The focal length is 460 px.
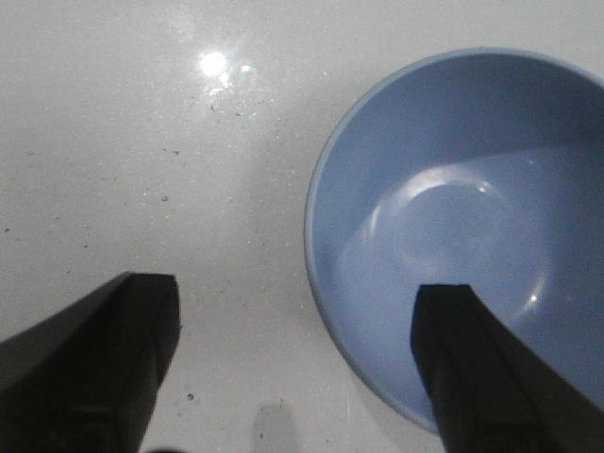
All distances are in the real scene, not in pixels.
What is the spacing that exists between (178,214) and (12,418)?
16.4 centimetres

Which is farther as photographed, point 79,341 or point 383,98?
point 383,98

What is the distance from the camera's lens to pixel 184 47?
0.791 feet

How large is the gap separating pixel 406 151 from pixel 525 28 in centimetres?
9.3

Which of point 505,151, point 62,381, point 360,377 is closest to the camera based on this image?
point 62,381

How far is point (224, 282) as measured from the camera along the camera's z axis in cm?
21.7

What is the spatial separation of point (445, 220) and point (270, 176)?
86 millimetres

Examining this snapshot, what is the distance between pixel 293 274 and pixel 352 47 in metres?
0.119

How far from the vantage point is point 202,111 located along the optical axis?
0.234 metres

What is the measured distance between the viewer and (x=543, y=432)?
0.068m

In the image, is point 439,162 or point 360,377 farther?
point 439,162

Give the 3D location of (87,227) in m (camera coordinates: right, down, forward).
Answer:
(-0.103, 0.011, 0.223)

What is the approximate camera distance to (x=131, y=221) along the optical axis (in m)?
0.223

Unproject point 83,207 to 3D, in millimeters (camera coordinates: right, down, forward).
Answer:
(-106, 1, 225)

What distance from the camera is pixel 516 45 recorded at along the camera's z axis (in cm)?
23.5

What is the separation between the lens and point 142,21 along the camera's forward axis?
245mm

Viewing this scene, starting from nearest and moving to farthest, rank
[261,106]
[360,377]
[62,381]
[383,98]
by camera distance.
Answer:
[62,381]
[360,377]
[383,98]
[261,106]

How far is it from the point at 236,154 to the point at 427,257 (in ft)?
0.342

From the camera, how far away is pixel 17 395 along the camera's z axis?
6.5 cm

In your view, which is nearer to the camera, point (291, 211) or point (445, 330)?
point (445, 330)

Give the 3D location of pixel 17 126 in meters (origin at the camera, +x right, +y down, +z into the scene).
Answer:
(-0.143, -0.039, 0.234)

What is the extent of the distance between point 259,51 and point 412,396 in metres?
0.176

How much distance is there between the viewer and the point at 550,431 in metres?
0.067
